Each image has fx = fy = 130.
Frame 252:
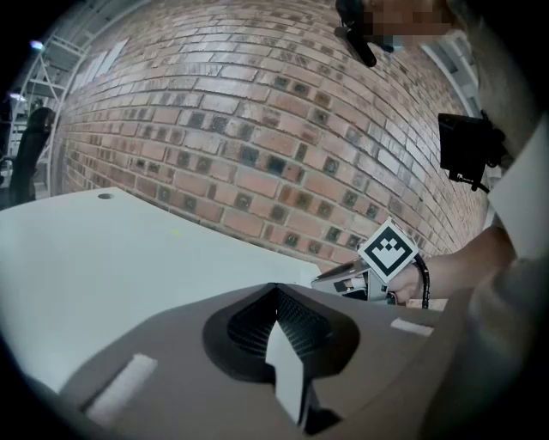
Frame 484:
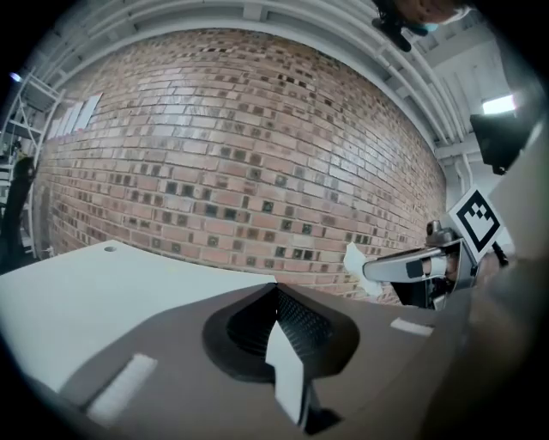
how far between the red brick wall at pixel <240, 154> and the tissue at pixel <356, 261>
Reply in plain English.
About 51.8 centimeters, straight-line.
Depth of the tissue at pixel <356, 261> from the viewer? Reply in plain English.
Somewhere near 16.6 centimeters.
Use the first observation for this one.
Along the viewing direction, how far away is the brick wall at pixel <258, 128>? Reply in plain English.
Close to 29.5 centimeters.
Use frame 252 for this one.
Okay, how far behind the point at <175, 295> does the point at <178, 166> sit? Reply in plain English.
By about 17.3 centimeters.
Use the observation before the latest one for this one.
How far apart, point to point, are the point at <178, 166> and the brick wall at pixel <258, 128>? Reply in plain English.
Roughly 24.9 centimeters.
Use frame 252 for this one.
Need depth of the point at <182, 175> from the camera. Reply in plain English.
31.7 centimeters from the camera.
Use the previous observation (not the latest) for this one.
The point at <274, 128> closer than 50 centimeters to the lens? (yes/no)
Yes
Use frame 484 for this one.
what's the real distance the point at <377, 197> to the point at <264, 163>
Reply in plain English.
approx 69.4 centimeters
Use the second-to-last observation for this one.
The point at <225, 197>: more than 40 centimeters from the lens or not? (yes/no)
No
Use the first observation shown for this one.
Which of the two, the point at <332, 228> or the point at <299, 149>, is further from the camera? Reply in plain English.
The point at <332, 228> is more distant.
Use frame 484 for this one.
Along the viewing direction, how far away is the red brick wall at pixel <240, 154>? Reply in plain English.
That's 48.0 centimeters.
